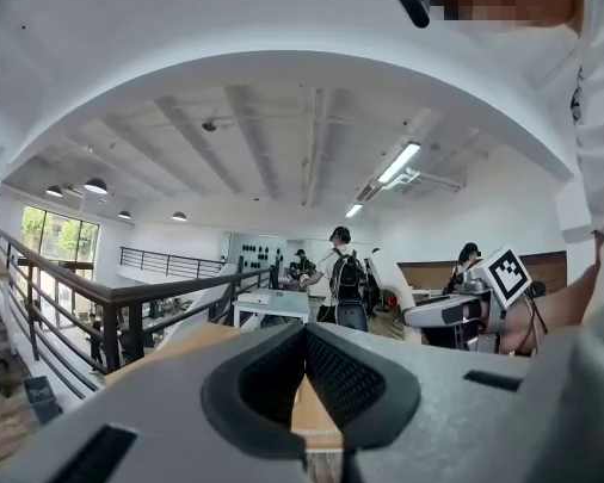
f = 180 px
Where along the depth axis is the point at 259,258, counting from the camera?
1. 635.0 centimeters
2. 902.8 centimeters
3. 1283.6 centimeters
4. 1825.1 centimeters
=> 1.
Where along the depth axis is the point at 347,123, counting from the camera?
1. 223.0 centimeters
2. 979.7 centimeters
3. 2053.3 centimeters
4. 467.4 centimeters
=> 1.
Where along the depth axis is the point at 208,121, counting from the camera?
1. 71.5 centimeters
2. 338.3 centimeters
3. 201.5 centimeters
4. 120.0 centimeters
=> 3.
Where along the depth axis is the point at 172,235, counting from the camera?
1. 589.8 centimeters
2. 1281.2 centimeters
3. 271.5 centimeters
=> 1.
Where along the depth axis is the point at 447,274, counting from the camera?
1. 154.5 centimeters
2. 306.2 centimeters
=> 2.
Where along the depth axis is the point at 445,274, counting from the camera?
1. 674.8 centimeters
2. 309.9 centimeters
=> 2.
